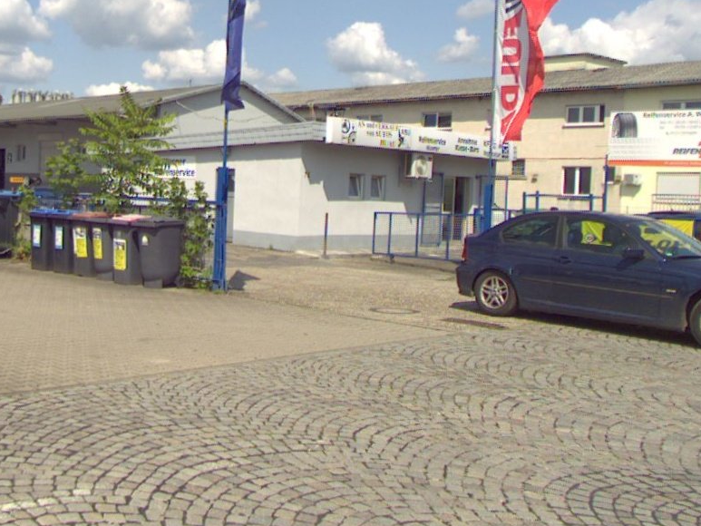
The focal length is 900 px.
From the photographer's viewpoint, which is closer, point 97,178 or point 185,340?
point 185,340

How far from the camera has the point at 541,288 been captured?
12.1 meters

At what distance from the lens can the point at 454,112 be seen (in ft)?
173

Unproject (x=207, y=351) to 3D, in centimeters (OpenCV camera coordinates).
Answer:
(-131, 79, 826)

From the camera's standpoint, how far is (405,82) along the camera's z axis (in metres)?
60.1

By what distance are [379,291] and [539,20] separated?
683 cm

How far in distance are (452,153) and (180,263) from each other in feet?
51.1

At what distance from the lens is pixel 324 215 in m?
23.5

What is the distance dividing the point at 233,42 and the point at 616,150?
8910mm

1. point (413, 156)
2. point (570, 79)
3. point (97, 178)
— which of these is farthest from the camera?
point (570, 79)

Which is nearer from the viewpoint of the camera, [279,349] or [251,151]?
[279,349]

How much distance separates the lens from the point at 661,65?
162ft

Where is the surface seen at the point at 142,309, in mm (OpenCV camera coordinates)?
(-2548, 570, 10922)

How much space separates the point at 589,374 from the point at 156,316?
4.71 meters

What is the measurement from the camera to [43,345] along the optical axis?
8012 millimetres

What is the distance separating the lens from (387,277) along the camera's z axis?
18.2 m

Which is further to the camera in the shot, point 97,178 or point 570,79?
point 570,79

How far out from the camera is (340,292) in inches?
575

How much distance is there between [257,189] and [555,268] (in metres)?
12.8

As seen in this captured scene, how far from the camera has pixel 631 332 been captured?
11462mm

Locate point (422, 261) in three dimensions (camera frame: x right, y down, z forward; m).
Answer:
(1.59, -0.04, 22.32)

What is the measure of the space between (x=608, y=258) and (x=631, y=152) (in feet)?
23.8

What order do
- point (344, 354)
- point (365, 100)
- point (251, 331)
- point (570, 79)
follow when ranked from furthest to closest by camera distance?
1. point (365, 100)
2. point (570, 79)
3. point (251, 331)
4. point (344, 354)
